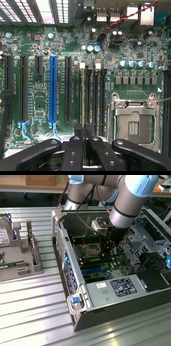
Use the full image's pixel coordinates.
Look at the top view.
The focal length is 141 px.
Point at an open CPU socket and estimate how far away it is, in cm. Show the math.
Location: (134, 126)
Endpoints: (114, 121), (159, 122)
Span in pixels = √((159 - 114)² + (122 - 121)²) = 45 px
Actual span ≈ 6.6 cm
Distance from the camera = focal length × actual span / span in pixels = 141 × 6.6 / 45 = 20.7 cm
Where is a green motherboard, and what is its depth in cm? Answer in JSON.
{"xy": [42, 53], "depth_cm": 19.9}
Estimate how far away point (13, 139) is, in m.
0.200
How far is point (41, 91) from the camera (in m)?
0.200
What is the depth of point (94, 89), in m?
0.200
